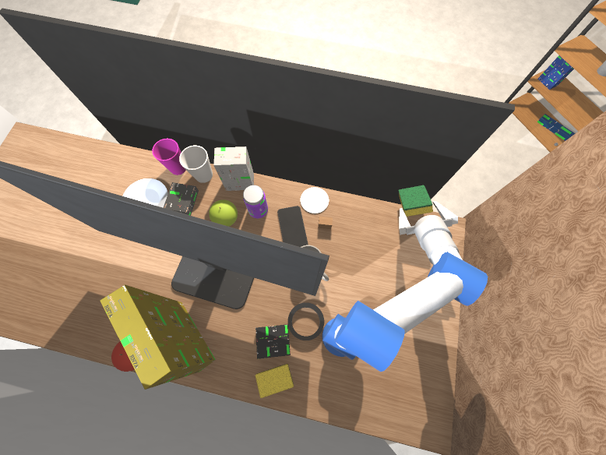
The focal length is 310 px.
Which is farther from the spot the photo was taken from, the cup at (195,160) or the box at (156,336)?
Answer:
My answer is the cup.
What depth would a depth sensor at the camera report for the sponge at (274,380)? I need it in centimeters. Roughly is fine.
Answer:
Roughly 78 cm from the viewpoint.
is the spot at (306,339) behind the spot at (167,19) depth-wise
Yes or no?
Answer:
No
